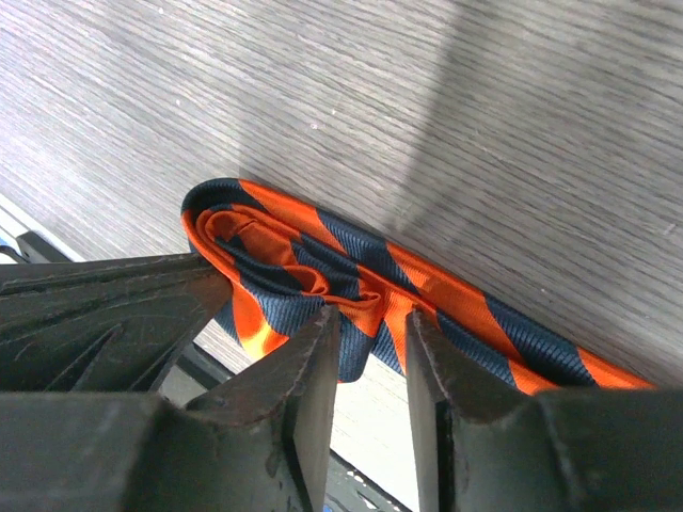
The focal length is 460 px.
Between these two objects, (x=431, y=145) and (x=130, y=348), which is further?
(x=130, y=348)

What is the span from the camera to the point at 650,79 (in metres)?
0.08

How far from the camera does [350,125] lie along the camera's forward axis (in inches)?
5.20

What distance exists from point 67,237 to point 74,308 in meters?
0.22

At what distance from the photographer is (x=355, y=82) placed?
0.12 m

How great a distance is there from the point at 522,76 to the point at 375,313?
0.08 meters

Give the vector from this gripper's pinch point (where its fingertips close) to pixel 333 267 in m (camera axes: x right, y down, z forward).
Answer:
(-0.012, -0.016, 0.004)

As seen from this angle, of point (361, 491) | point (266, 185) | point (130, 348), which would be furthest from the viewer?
point (361, 491)

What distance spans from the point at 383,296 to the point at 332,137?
5.1 cm

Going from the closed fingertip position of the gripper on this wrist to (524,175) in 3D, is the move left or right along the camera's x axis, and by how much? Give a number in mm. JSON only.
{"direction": "right", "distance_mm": 34}

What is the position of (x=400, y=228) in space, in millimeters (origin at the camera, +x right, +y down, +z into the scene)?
(18, -8, 139)

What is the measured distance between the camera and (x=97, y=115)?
0.21 m

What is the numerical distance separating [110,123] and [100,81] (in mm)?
18

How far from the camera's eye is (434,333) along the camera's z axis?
4.52 inches

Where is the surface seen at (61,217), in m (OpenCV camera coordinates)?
(-0.173, -0.024, 0.301)

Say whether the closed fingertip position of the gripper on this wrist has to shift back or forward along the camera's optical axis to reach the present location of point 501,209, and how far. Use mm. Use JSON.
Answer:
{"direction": "back", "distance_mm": 33}

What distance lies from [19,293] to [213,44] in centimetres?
9.1

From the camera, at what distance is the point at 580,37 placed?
87 millimetres

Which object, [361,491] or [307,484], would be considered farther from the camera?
[361,491]

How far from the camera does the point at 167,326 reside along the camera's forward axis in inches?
5.82

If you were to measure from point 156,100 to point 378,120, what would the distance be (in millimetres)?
101

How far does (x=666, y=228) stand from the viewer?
0.09 m

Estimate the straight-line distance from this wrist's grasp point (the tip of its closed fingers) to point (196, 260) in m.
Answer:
0.06

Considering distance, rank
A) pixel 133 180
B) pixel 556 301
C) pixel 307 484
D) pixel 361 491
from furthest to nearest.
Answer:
pixel 361 491, pixel 133 180, pixel 556 301, pixel 307 484

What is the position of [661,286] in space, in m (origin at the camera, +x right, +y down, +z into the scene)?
(0.074, 0.007, 0.100)

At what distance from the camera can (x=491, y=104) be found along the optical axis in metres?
0.10

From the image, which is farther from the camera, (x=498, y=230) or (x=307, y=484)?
(x=498, y=230)
